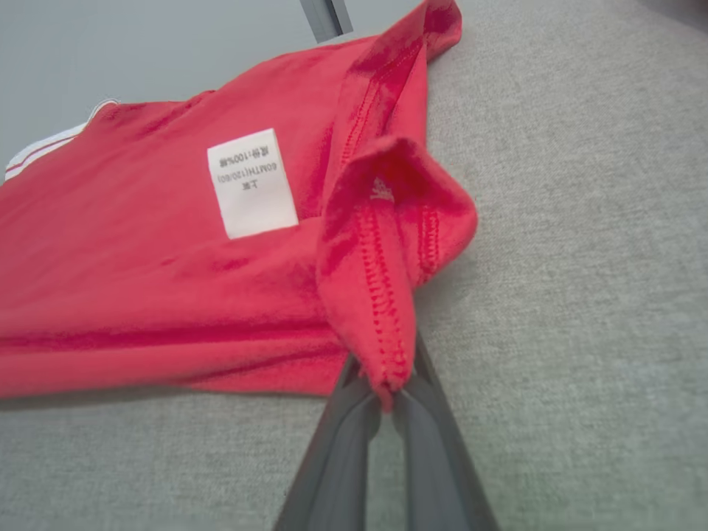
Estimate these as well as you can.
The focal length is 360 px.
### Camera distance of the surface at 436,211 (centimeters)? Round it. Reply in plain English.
The distance from the camera to the surface at 436,211 is 11 centimeters.

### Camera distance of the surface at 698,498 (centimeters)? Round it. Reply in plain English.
The distance from the camera to the surface at 698,498 is 7 centimeters.

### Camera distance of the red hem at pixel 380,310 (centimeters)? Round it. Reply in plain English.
The distance from the camera to the red hem at pixel 380,310 is 9 centimeters.

